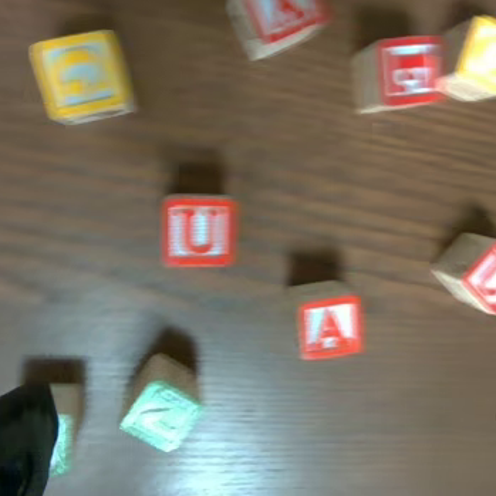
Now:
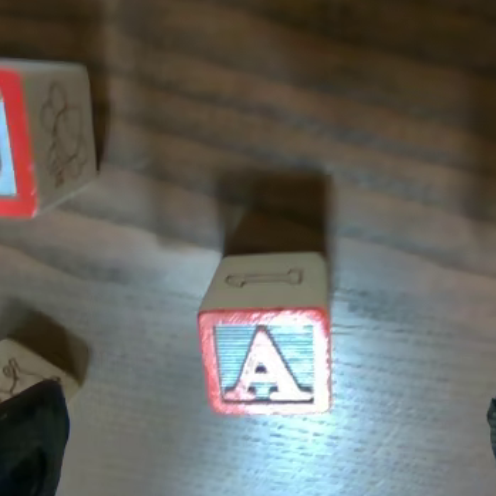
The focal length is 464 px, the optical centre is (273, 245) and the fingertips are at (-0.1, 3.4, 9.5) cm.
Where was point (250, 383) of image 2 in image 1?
[322, 339]
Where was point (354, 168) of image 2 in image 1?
[350, 237]
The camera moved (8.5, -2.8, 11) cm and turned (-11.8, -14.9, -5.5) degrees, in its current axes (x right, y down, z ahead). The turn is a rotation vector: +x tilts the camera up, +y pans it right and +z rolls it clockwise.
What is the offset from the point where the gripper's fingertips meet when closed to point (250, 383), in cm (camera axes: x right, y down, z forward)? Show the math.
In image 1: (322, 339)
Lens distortion: small
Without the rotation = (322, 339) rotated by (11.8, 14.9, 5.5) degrees = (443, 255)
Disparity in x = 443 − 250 = 193 px
Pixels from centre = 443 − 273 = 170 px
Depth = (focal length × move right − pixels from centre × move ahead) ÷ disparity = (464 × 8.5 − 170 × 11) ÷ 193 = (3944 − 1870) ÷ 193 = 2074 ÷ 193 = 10.7 cm
Right of the camera = (x − centre x) × depth ÷ focal length = (250 − 273) × 10.7 ÷ 464 = -0.5 cm
Down from the camera = (y − centre y) × depth ÷ focal length = (383 − 245) × 10.7 ÷ 464 = 3.2 cm
From the fingertips = (right, down, depth) − fingertips = (-0.5, 3.2, 10.7) − (-0.1, 3.4, 9.5) = (-0.4, -0.2, 1.2) cm
Between the fingers? maybe
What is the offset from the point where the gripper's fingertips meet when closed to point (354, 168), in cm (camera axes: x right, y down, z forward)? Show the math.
In image 1: (350, 237)
Lens distortion: small
Without the rotation = (350, 237) rotated by (11.8, 14.9, 5.5) degrees = (492, 149)
Disparity in x = 492 − 354 = 138 px
Pixels from centre = 492 − 273 = 219 px
Depth = (focal length × move right − pixels from centre × move ahead) ÷ disparity = (464 × 8.5 − 219 × 11) ÷ 138 = (3944 − 2409) ÷ 138 = 1535 ÷ 138 = 11.1 cm
Right of the camera = (x − centre x) × depth ÷ focal length = (354 − 273) × 11.1 ÷ 464 = 1.9 cm
Down from the camera = (y − centre y) × depth ÷ focal length = (168 − 245) × 11.1 ÷ 464 = -1.8 cm
From the fingertips = (right, down, depth) − fingertips = (1.9, -1.8, 11.1) − (-0.1, 3.4, 9.5) = (2.0, -5.2, 1.6) cm
Between the fingers? no
